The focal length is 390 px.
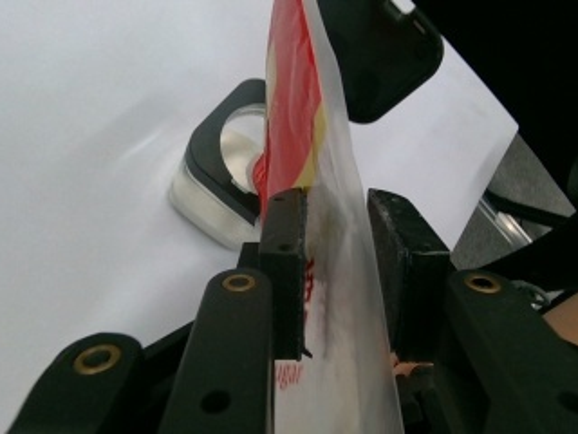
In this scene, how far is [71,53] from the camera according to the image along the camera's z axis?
26.7 centimetres

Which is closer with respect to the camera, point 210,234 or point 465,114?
point 210,234

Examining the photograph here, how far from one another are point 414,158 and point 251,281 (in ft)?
1.084

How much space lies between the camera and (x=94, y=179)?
25.4 cm

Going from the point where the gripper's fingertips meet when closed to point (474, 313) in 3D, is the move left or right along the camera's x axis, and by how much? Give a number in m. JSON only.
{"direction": "right", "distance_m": 0.019}

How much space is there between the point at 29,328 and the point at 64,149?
0.362 ft

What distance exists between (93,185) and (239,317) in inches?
8.84

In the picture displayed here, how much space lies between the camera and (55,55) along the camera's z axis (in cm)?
26.2

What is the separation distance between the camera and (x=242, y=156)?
218 mm

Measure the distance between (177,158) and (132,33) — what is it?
0.101 m

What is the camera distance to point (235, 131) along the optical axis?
0.732ft

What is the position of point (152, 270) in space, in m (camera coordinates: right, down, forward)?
(-0.089, 0.035, 0.255)

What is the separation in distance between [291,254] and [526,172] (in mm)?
1518

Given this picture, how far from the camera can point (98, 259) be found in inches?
9.60

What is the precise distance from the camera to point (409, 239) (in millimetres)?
83

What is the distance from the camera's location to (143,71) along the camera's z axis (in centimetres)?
28.5

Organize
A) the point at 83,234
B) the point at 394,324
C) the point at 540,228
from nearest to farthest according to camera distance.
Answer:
1. the point at 394,324
2. the point at 83,234
3. the point at 540,228

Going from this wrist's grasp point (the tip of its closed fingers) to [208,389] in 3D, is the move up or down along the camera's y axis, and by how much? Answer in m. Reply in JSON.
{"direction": "down", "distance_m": 0.016}

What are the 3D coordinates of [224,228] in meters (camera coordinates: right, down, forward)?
(-0.042, 0.008, 0.256)

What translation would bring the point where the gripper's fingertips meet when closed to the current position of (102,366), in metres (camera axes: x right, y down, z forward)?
(-0.040, 0.016, -0.053)

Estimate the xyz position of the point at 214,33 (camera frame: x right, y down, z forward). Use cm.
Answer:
(-6.1, -14.8, 31.6)

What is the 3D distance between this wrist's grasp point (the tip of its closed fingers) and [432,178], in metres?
0.296

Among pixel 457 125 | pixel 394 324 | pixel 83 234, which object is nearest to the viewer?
pixel 394 324

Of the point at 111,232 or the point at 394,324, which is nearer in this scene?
the point at 394,324

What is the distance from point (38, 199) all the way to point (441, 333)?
9.65 inches

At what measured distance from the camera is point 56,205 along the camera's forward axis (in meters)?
0.242

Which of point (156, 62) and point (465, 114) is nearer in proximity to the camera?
point (156, 62)
